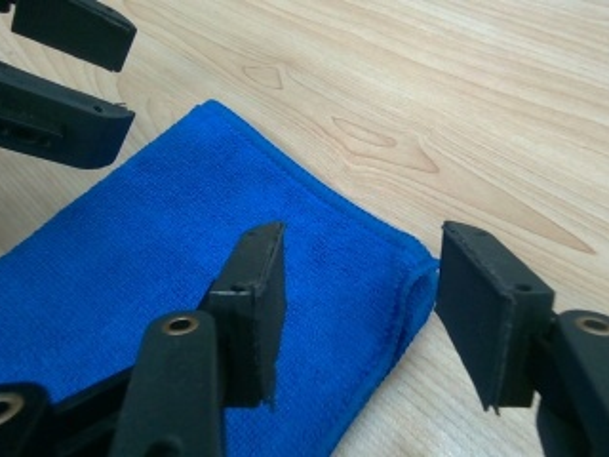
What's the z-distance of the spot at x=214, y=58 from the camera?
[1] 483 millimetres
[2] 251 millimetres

2

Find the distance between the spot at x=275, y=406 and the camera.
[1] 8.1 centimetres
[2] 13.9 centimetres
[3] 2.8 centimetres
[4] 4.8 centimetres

2

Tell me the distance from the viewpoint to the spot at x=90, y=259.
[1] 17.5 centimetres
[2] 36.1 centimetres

1

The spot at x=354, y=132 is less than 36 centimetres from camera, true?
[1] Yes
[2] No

1

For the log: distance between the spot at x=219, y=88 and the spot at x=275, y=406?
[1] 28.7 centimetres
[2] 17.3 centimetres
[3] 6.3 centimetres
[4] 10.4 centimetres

2

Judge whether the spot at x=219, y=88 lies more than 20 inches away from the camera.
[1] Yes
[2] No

2

